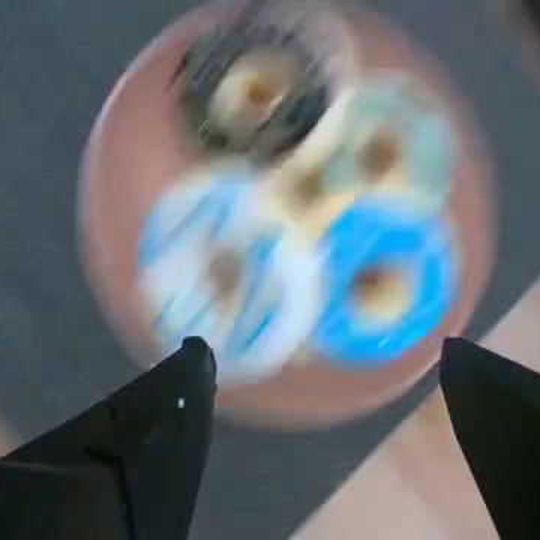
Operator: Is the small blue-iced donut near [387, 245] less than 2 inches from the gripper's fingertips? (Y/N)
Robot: N.
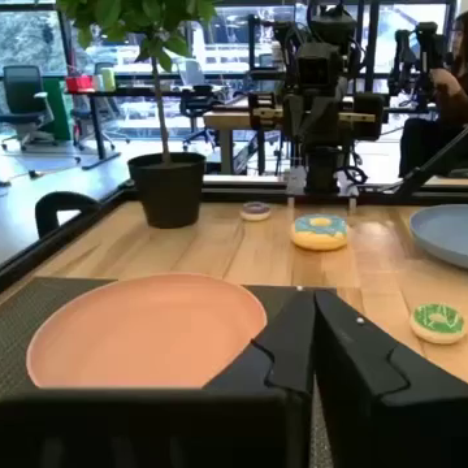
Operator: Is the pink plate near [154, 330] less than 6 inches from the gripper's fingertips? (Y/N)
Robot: N.
